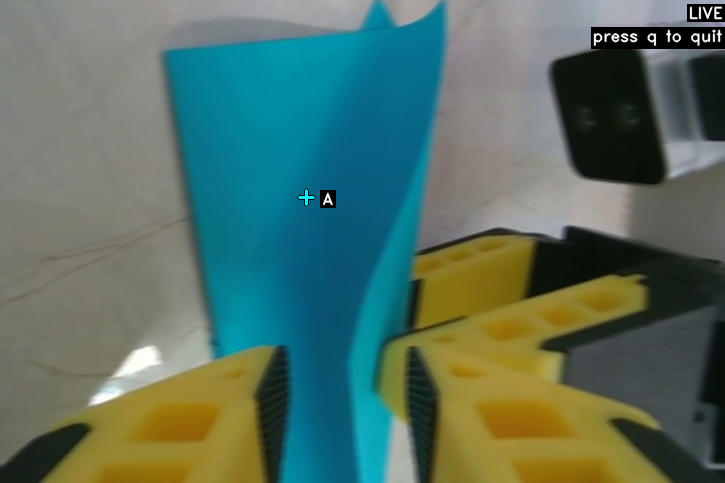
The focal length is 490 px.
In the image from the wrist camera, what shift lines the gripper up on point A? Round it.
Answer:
Correction is 0.01 metres to the left and 0.02 metres up.
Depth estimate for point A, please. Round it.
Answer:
Its depth is about 0.12 metres.
